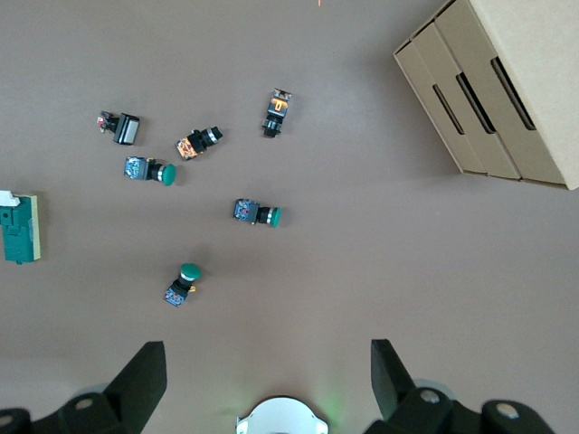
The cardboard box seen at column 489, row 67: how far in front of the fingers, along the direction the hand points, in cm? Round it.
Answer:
23cm
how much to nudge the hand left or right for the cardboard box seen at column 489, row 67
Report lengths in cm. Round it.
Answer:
right 23cm
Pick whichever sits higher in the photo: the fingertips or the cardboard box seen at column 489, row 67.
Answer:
the cardboard box seen at column 489, row 67
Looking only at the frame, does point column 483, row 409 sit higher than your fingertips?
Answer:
no
